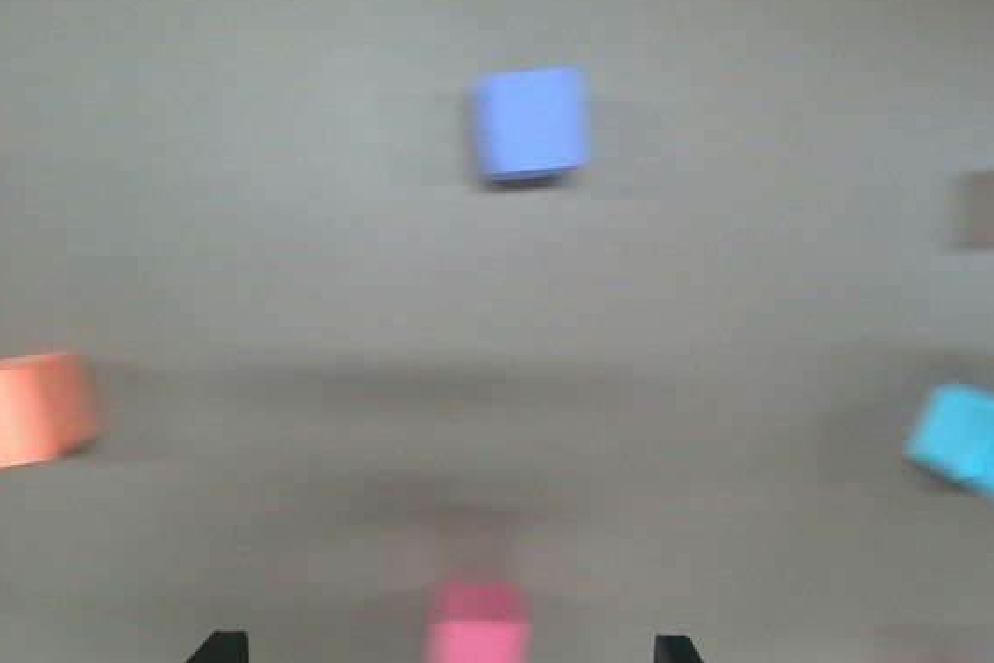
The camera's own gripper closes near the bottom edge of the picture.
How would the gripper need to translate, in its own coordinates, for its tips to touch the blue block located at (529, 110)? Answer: right: 3.0 cm, up: 21.2 cm, forward: 27.7 cm
